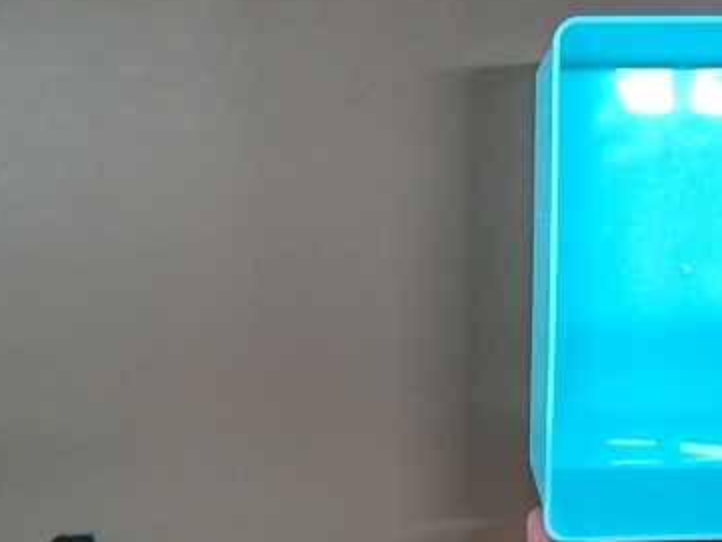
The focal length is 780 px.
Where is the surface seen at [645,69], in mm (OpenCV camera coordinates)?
(201, -143, 543)

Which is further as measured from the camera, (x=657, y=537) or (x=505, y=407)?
(x=505, y=407)

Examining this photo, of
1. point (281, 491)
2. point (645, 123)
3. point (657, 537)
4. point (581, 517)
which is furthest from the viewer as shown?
point (281, 491)

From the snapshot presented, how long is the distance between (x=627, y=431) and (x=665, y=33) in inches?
11.20

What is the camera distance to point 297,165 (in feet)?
1.821

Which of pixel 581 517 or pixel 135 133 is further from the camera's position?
pixel 135 133

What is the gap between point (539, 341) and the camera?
20.67 inches

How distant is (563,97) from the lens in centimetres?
54.6

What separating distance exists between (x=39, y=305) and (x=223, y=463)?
178 millimetres

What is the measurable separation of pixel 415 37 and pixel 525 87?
85 millimetres

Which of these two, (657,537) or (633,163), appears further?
(633,163)

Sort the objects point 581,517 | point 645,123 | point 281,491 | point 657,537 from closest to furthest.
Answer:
point 657,537
point 581,517
point 645,123
point 281,491

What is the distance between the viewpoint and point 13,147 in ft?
1.834

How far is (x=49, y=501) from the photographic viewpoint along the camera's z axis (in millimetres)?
586

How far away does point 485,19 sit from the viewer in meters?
0.541

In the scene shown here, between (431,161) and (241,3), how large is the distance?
173mm

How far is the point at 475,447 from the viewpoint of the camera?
22.58 inches

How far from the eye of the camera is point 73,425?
58.0 centimetres

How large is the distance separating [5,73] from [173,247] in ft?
0.558

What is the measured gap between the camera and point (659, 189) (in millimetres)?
550

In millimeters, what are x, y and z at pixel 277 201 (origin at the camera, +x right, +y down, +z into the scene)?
(-60, -50, 558)

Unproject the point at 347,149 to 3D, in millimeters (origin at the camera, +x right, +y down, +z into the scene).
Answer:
(-10, -87, 553)

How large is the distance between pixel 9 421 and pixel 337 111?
335 millimetres
